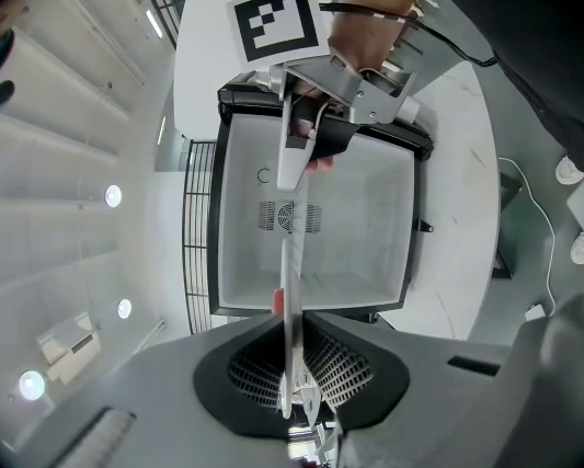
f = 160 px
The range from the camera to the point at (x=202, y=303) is 4.197m.
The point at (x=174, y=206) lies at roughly 3.887m from the camera.
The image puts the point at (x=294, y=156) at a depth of 0.150m.
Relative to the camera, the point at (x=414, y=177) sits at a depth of 0.339m.
